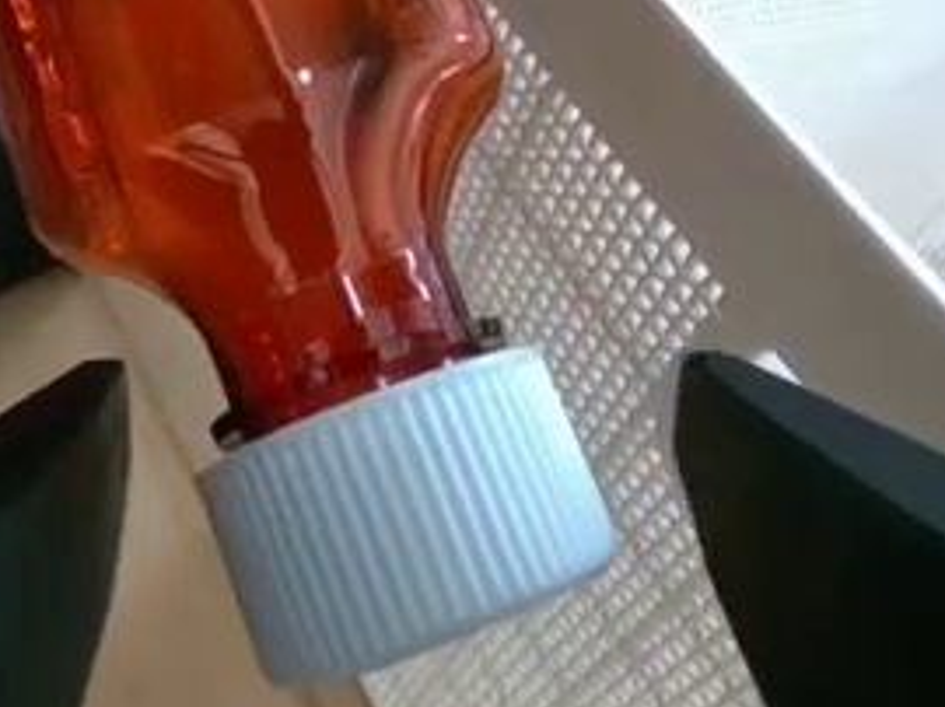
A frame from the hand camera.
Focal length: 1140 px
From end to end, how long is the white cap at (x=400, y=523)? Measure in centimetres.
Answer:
2.9
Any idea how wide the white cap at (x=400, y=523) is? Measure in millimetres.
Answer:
19
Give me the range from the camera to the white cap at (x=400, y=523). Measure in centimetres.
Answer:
8.4
